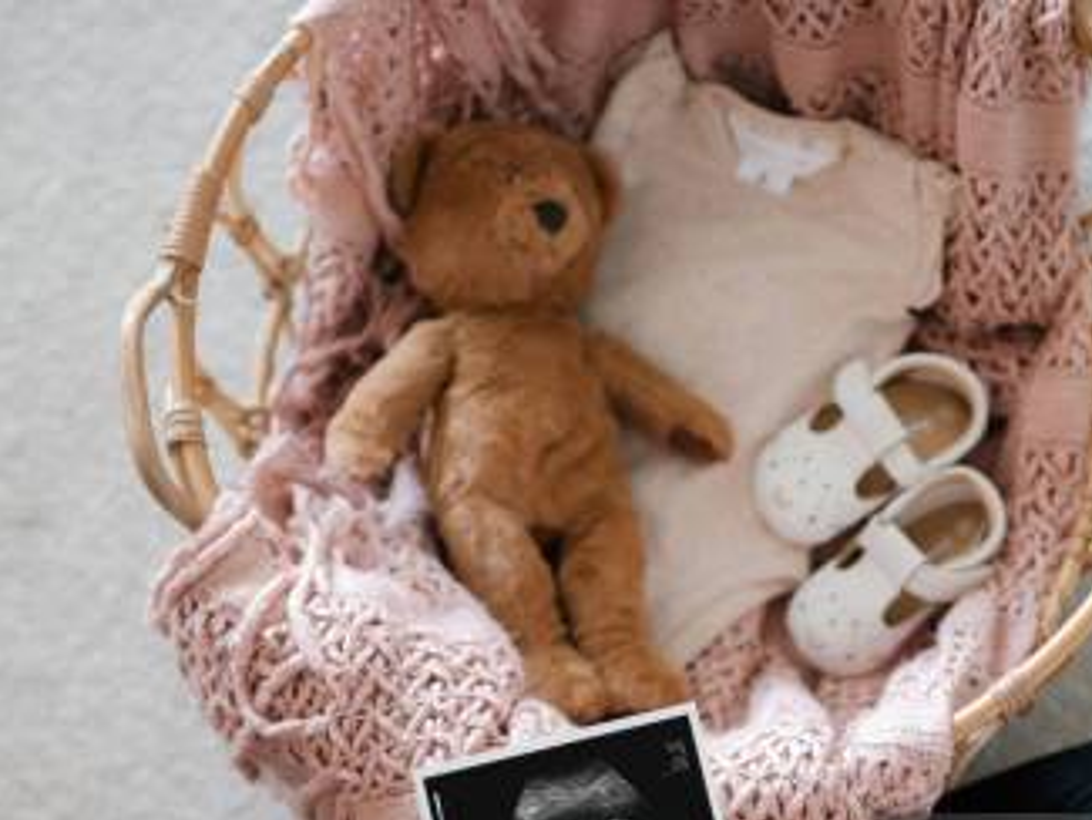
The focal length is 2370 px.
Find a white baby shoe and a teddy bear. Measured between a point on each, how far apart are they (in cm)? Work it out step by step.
White baby shoe: at (868, 445), depth ≈ 130.1 cm
Teddy bear: at (522, 404), depth ≈ 124.6 cm
Offset in the image plane ≈ 18.7 cm
Depth offset = 130.1 - 124.6 = 5.5 cm
Total distance = √(offset in the image plane² + depth offset²) = √(18.7² + 5.5²) = 19.5 cm
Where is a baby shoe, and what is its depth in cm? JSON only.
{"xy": [898, 572], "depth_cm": 127.1}
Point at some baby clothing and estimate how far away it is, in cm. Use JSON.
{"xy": [747, 304], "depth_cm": 133.2}
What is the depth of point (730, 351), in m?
1.332
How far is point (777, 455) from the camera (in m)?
1.308
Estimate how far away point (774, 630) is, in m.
1.328
